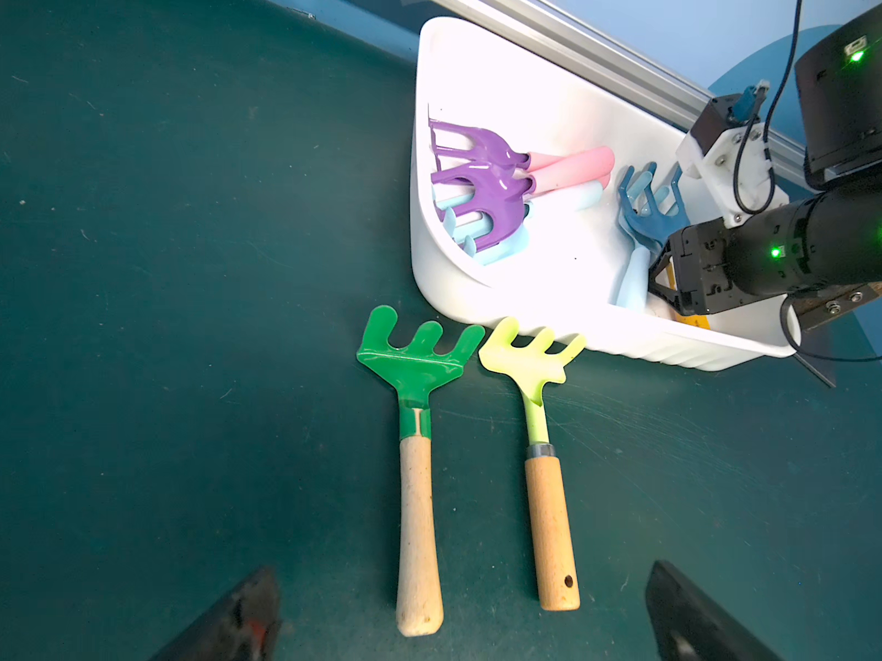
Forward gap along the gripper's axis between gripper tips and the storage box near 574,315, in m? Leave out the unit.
0.159
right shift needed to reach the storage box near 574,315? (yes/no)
Yes
